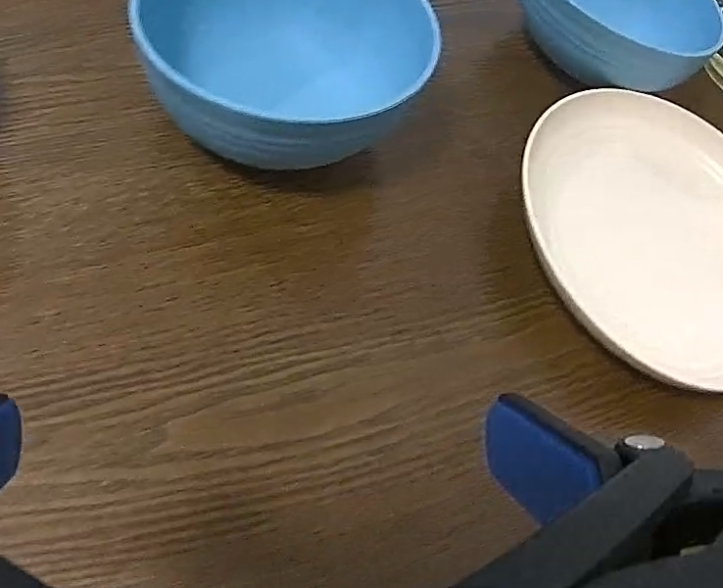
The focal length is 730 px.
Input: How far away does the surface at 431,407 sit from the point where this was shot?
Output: Approx. 32.1 centimeters
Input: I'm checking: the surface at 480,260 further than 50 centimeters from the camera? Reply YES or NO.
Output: NO
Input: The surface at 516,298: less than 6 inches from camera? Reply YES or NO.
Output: NO
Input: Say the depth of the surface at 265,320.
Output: Approx. 32.4 centimeters
